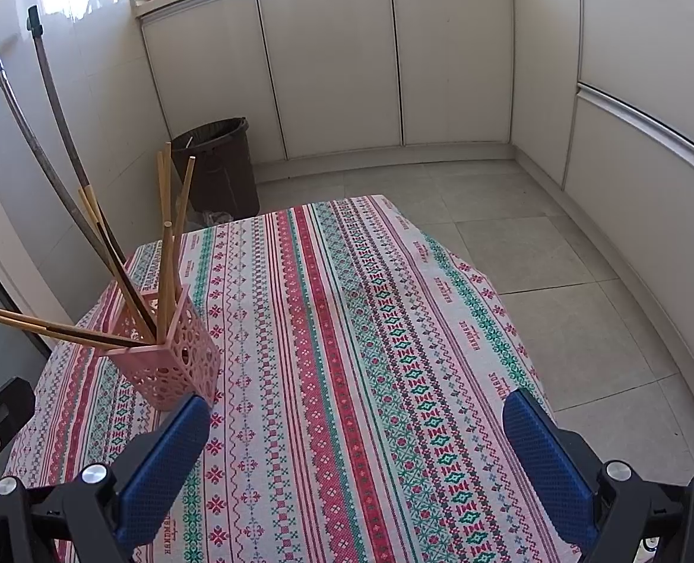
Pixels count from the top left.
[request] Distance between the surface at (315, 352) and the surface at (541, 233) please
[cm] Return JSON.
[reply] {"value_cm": 80.7}
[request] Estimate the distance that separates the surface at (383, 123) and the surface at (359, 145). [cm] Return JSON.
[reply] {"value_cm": 11.4}
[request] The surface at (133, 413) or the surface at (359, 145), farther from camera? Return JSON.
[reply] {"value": "surface at (359, 145)"}
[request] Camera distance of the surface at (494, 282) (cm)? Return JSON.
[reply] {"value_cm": 78.3}
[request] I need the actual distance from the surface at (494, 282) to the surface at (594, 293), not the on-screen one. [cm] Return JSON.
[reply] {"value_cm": 25.2}
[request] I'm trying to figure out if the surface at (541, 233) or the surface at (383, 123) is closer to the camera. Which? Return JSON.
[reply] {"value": "surface at (541, 233)"}
